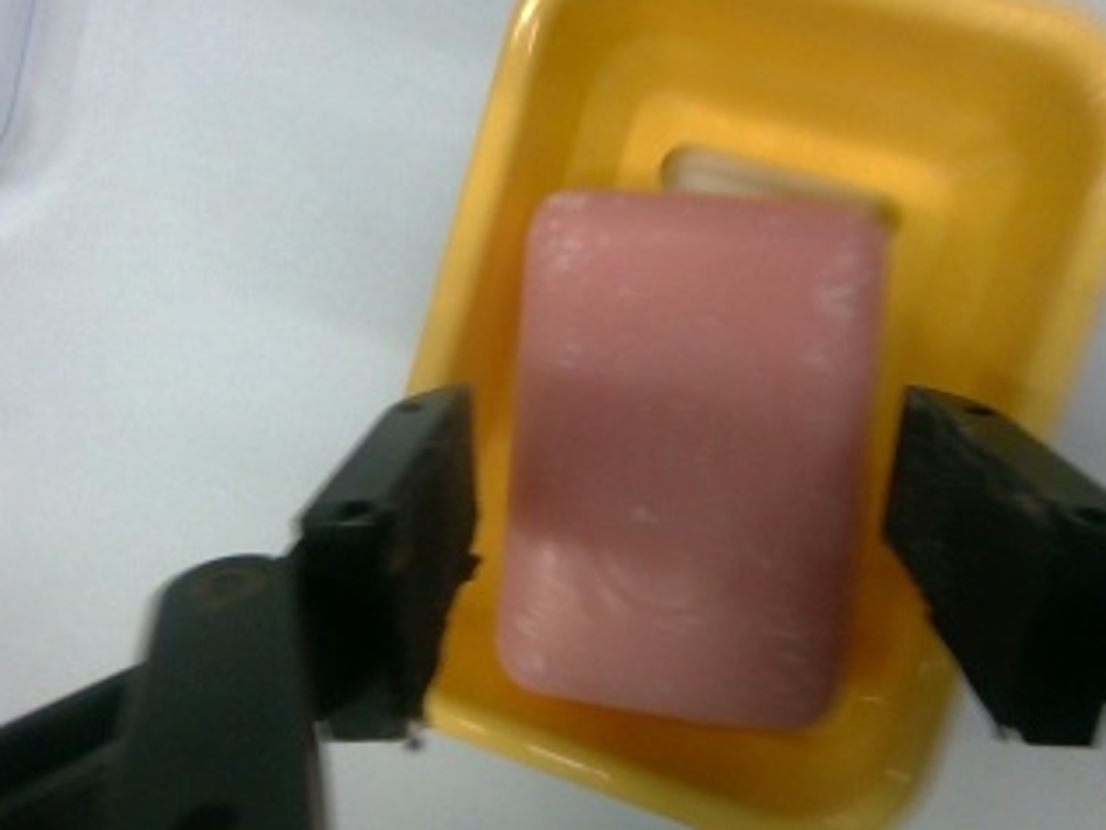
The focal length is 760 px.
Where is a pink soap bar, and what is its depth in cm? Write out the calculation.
Position in the image: (691, 464)
Opposite edges: (671, 715), (710, 191)
Apparent size = √((710 - 671)² + (715 - 191)²) = 525 px
Real size ≈ 6.3 cm
Depth = focal length × real size / apparent size = 760 × 6.3 / 525 = 9.1 cm
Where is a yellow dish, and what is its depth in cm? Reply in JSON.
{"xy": [1076, 183], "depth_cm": 10.6}
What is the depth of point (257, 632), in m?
0.06
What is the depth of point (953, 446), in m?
0.08
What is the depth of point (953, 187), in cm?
12.8
